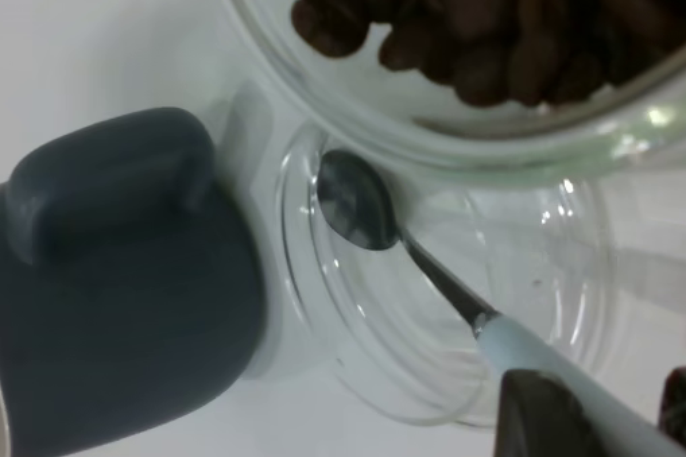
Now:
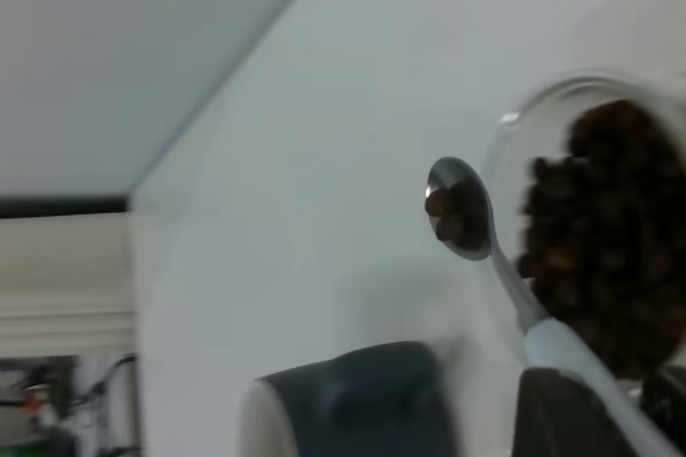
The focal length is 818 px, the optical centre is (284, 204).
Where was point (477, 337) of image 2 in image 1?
[263, 86]
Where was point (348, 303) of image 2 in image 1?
[91, 86]
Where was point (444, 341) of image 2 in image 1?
[221, 102]
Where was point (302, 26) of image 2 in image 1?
out of view
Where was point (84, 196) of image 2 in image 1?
out of view
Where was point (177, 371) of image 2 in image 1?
out of view
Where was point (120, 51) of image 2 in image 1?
out of view
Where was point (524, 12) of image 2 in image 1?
out of view
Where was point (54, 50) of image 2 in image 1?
out of view
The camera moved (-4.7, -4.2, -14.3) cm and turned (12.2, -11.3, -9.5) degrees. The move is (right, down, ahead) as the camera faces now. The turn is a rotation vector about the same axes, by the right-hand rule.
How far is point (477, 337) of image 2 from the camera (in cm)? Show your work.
In image 1: (263, 86)
Lens distortion: small
With the camera's turn undone = (263, 86) rotated by (-12.2, 11.3, 9.5) degrees = (431, 272)
Disparity in y = 272 − 337 = -65 px
Pixels from centre = 272 − 204 = 68 px
Depth = (focal length × move down − pixels from centre × move ahead) ÷ disparity = (818 × (-4.2) − 68 × (-14.3)) ÷ (-65) = (-3435.6 − (-972.4)) ÷ (-65) = -2463.2 ÷ (-65) = 37.9 cm
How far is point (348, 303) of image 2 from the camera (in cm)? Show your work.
In image 1: (91, 86)
Lens distortion: small
With the camera's turn undone = (91, 86) rotated by (-12.2, 11.3, 9.5) degrees = (264, 246)
Disparity in x = 264 − 348 = -84 px
Pixels from centre = 264 − 284 = -20 px
Depth = (focal length × move right − pixels from centre × move ahead) ÷ disparity = (818 × (-4.7) − (-20) × (-14.3)) ÷ (-84) = (-3844.6 − 286) ÷ (-84) = -4130.6 ÷ (-84) = 49.2 cm
